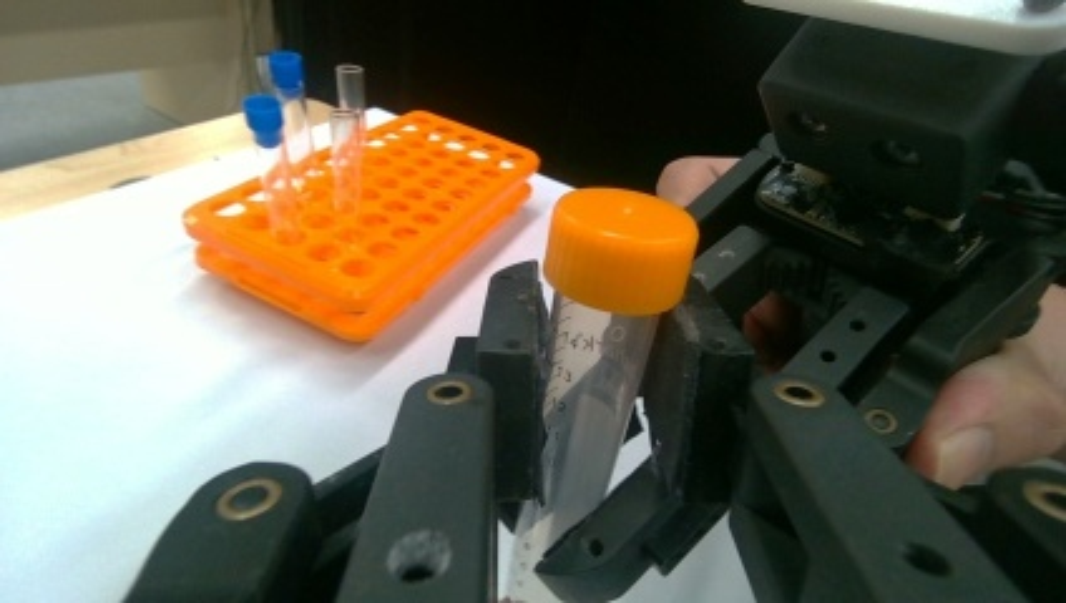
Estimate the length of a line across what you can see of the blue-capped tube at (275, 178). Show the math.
Real span ≈ 7.7 cm
Edges: (260, 96), (288, 242)
Span in the image = sqrt((288 - 260)^2 + (242 - 96)^2) = 149 px
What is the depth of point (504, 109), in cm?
121.9
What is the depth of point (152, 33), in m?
1.377
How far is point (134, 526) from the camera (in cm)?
21.1
